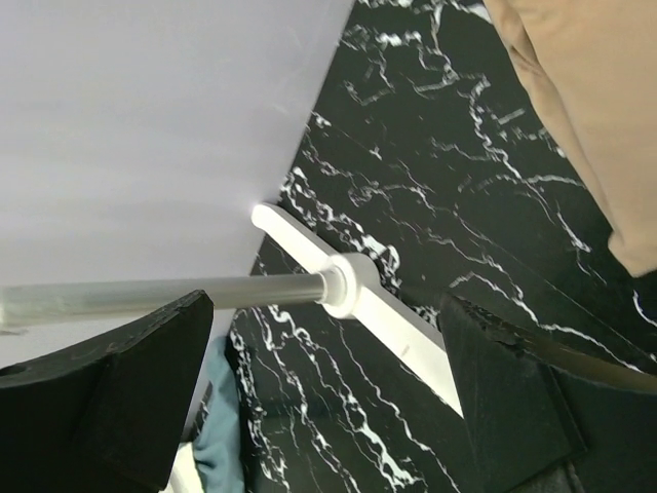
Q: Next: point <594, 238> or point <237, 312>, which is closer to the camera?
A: point <594, 238>
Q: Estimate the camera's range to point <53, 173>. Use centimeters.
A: 35.6 centimeters
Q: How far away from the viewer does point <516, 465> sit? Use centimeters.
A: 8.9 centimeters
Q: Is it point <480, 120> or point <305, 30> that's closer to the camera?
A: point <480, 120>
